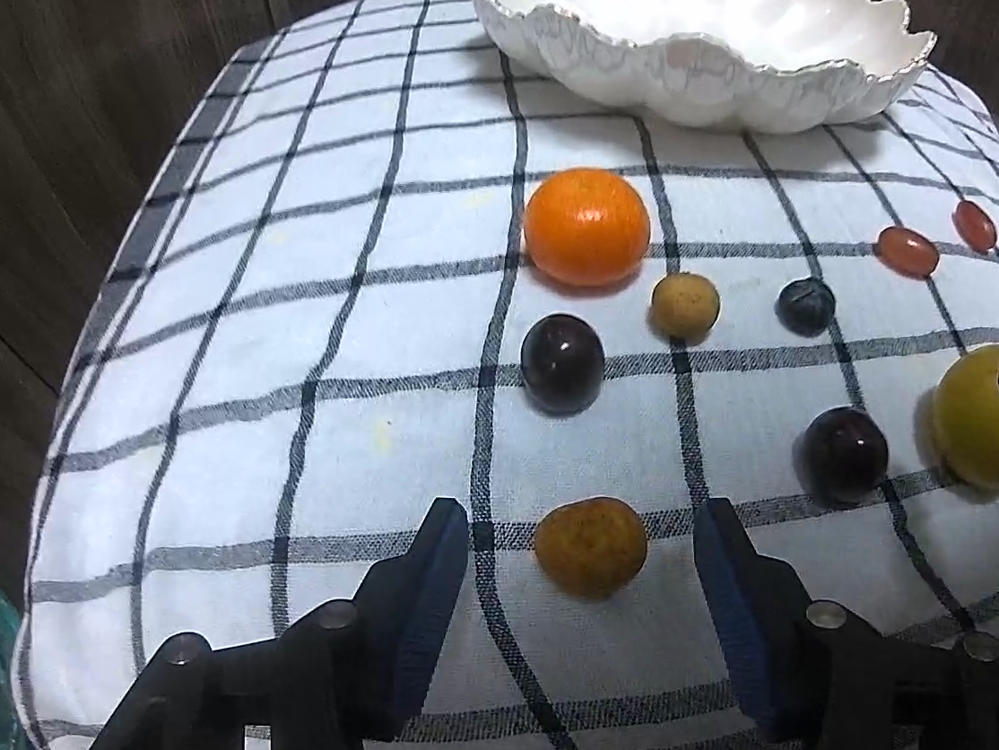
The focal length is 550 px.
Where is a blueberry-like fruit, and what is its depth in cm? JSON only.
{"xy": [804, 305], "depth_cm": 18.4}
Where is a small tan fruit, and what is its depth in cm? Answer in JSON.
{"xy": [683, 305], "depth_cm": 17.5}
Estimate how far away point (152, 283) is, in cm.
19.9
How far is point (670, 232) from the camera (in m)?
0.219
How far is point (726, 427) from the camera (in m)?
0.168
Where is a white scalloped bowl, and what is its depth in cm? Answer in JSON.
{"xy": [702, 21], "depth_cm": 34.6}
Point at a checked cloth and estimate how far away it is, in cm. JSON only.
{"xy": [273, 317], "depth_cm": 18.9}
